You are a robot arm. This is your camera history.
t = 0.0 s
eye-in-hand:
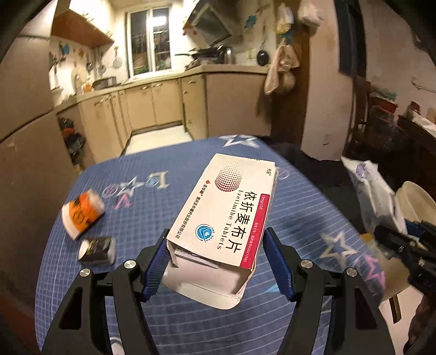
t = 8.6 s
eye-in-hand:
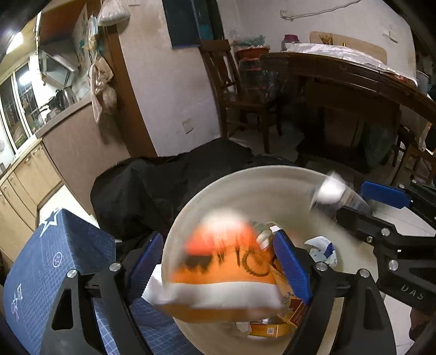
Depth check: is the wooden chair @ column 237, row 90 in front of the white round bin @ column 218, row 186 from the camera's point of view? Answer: No
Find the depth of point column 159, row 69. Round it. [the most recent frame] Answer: That's 30 inches.
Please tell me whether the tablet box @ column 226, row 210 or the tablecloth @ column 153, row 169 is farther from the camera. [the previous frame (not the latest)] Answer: the tablecloth
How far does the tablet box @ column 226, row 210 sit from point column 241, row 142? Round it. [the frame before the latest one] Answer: I get 16 inches.
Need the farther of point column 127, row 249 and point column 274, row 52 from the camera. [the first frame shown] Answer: I think point column 274, row 52.
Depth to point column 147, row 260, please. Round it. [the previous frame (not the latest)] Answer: About 3 inches.
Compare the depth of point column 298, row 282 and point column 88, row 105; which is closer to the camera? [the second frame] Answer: Point column 298, row 282 is in front.
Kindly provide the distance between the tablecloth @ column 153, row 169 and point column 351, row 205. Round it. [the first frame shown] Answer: It comes to 37 inches.
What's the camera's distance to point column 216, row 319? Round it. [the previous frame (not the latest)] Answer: It's 6 inches away.
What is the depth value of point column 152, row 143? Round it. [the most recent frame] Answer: Point column 152, row 143 sits about 36 inches away.
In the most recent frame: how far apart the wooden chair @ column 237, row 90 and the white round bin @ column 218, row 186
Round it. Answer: 55 inches or so.
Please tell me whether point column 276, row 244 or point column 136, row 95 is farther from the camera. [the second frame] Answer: Farther: point column 136, row 95
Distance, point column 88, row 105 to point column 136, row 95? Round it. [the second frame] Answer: It's about 14 inches.
